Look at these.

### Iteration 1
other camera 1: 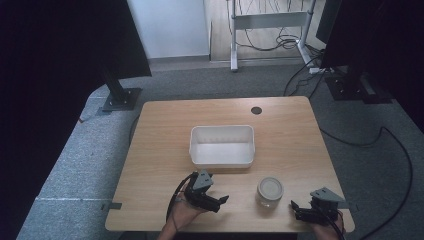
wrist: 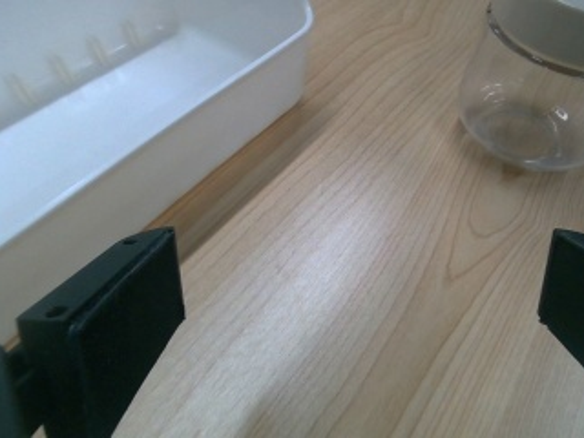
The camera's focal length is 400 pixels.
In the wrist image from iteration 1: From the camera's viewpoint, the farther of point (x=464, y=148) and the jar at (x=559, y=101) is point (x=464, y=148).
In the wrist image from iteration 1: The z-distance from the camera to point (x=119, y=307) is 72 mm.

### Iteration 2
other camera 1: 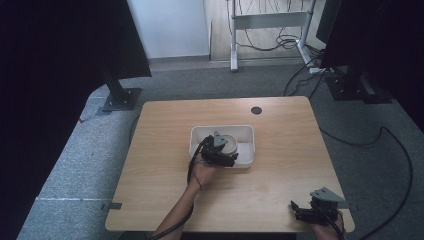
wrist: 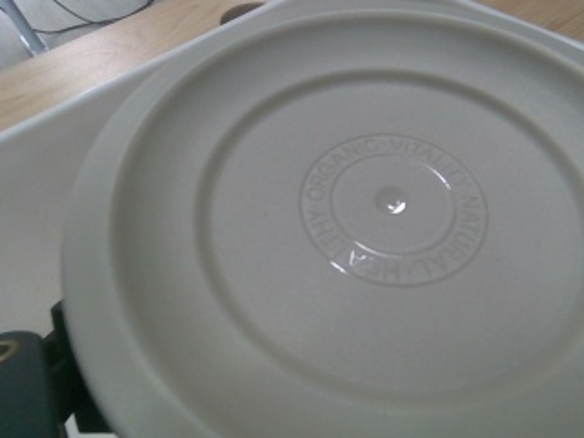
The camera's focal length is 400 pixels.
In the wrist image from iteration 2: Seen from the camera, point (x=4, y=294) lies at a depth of 140 mm.
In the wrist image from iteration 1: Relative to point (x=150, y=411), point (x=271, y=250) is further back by 36 mm.
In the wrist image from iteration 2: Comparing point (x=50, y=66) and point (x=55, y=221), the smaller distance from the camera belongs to point (x=55, y=221).
